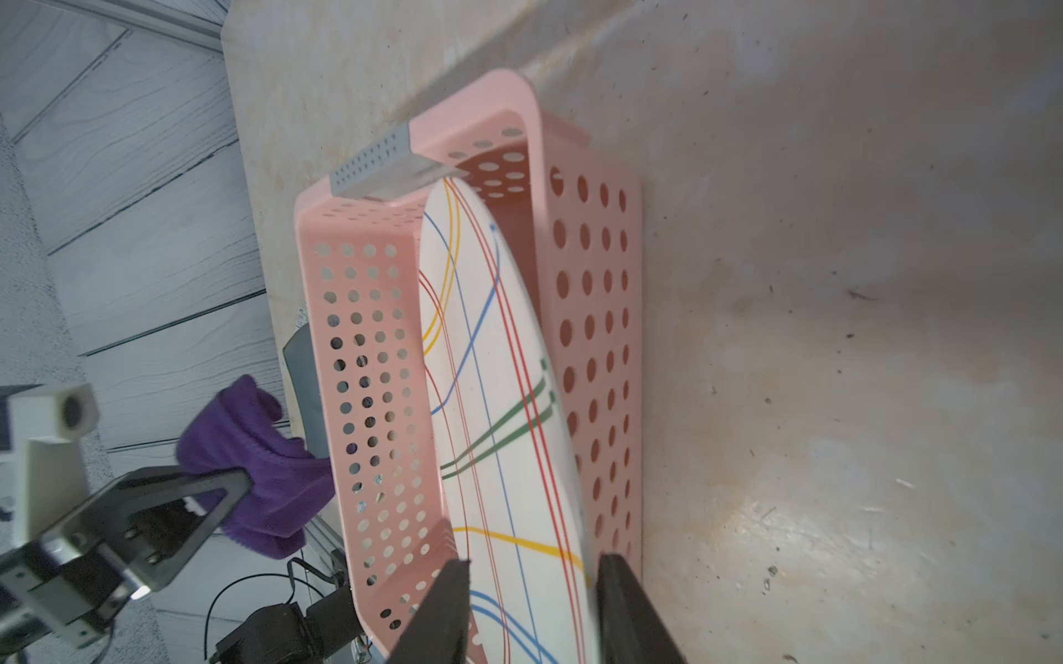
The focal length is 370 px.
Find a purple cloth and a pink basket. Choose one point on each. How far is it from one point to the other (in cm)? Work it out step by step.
Purple cloth: at (230, 436), depth: about 25.3 cm
Pink basket: at (562, 199), depth: about 11.2 cm
Offset across the image: about 23.4 cm
Depth offset = 25.3 - 11.2 = 14.1 cm
Straight-line distance = sqrt(offset across the image^2 + depth offset^2) = sqrt(23.4^2 + 14.1^2) = 27.3 cm
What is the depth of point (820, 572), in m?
0.147
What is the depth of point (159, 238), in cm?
54.8
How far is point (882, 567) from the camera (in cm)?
13.4
